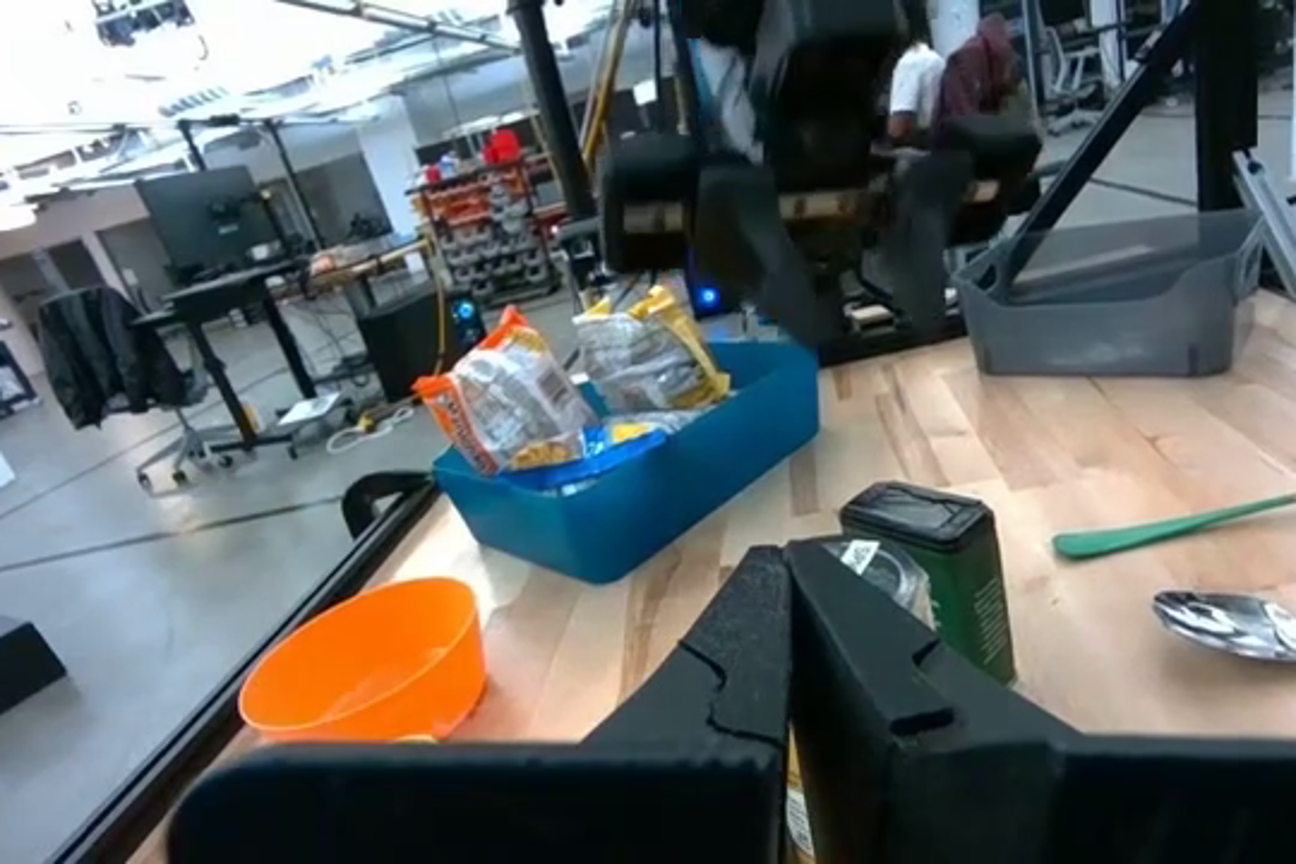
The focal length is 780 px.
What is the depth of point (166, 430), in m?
4.972
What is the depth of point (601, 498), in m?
0.463
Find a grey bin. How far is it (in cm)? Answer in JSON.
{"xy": [1141, 267], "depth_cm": 64.4}
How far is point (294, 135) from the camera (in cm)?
455.9
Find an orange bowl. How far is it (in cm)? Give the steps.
Position in the image: (361, 680)
Endpoints: (255, 667), (483, 656)
Size in pixels = √((483 − 255)² + (667 − 656)²) = 228 px
Physical size ≈ 11.9 cm
Distance = focal length × physical size ÷ size in pixels = 780 × 11.9 ÷ 228 = 40.7 cm
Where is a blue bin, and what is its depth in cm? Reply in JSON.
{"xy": [591, 531], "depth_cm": 46.6}
